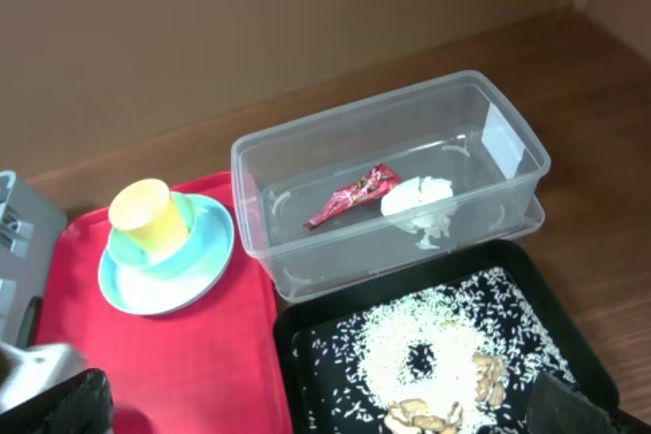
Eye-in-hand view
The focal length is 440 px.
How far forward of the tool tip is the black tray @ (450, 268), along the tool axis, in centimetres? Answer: 33.8 centimetres.
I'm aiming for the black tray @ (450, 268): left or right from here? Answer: Right.
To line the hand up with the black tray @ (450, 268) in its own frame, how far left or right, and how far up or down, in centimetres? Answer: 13.8 centimetres to the right and 15.8 centimetres down.
